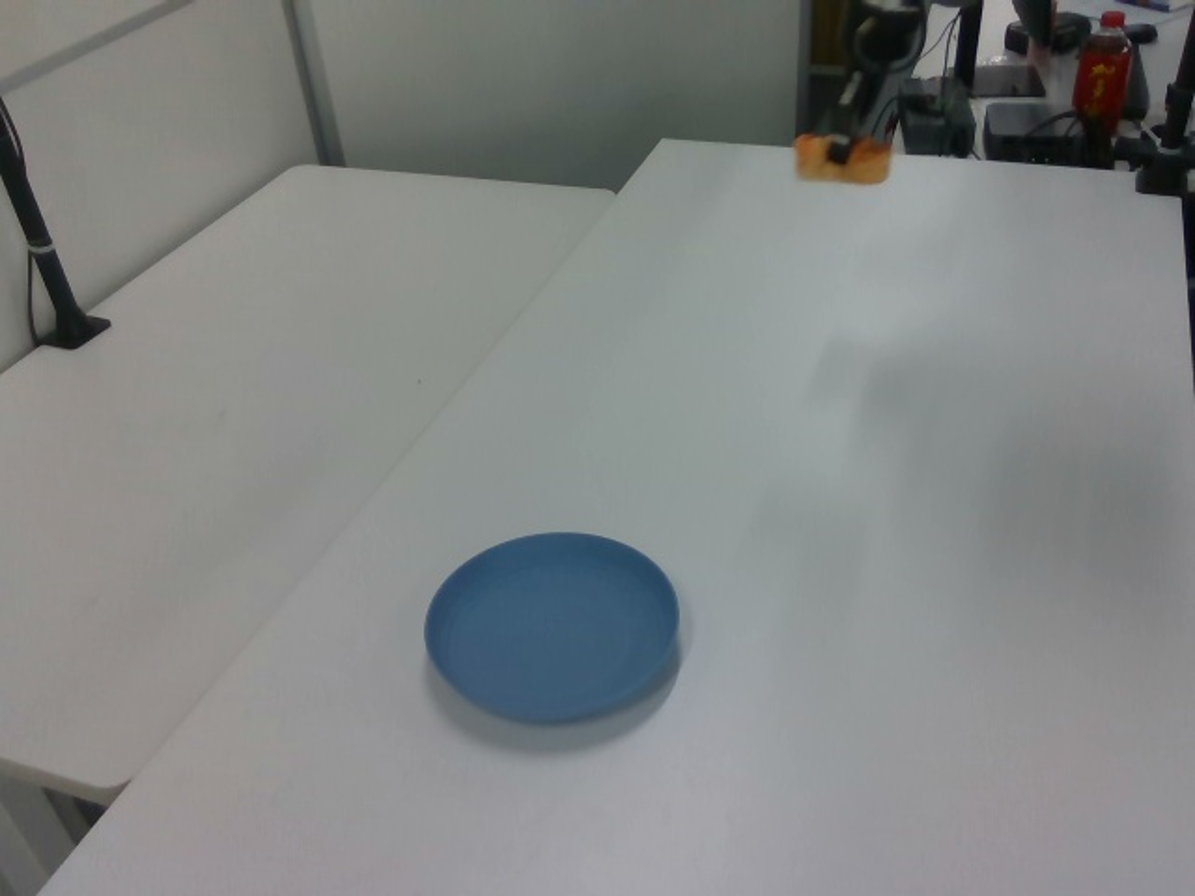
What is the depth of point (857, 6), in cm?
110.5
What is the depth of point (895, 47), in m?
1.114
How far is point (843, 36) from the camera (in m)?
1.136
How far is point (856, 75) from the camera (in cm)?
113.9
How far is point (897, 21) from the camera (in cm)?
109.4
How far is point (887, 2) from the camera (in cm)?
107.6
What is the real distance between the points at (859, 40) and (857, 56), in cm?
1.7
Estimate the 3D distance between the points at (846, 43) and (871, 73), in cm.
3.8
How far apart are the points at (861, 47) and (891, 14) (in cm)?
4.1
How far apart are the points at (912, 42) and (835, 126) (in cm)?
10.9
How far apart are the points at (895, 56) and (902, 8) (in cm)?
5.3
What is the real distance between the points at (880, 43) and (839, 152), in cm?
13.6
